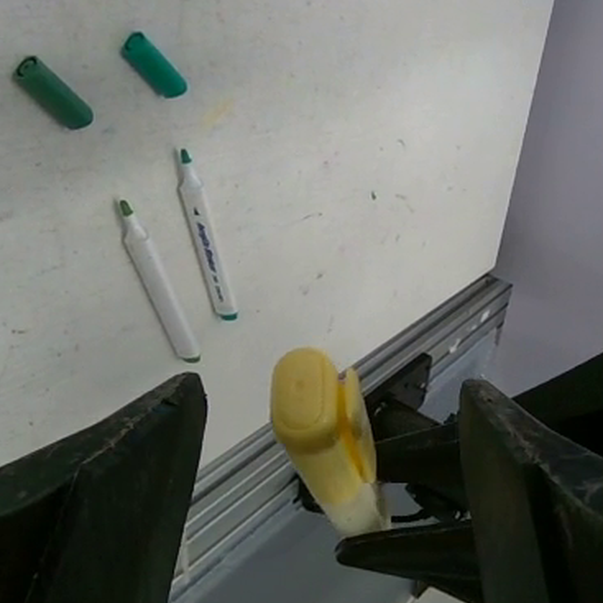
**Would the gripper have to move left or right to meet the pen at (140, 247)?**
Left

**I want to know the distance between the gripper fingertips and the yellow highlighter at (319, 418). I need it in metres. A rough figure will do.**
0.02 m

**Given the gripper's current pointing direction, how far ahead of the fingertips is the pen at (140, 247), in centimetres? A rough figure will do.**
14 cm

